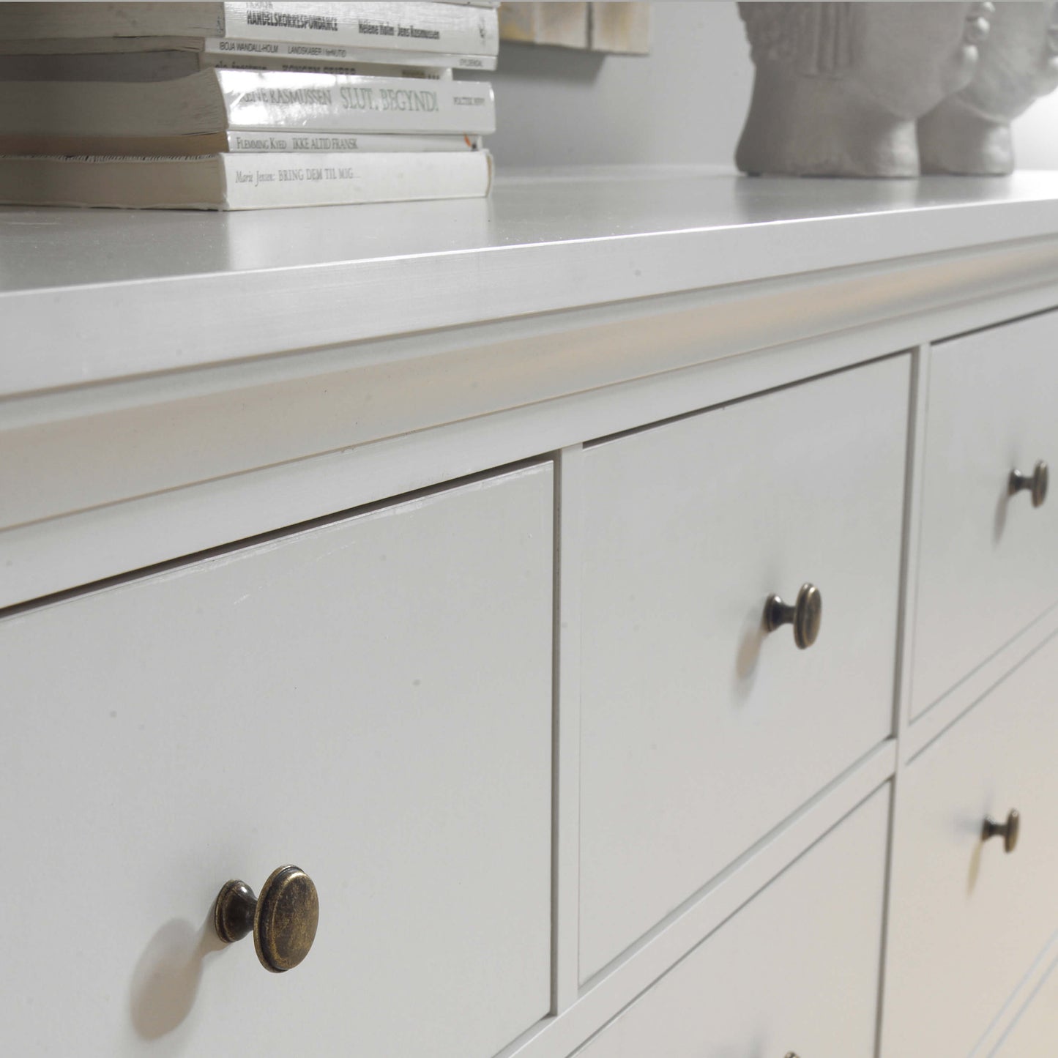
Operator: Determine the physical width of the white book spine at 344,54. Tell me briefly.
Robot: Best guess: 0.010 metres.
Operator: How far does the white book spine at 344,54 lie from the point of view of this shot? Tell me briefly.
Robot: 1.152 metres from the camera.
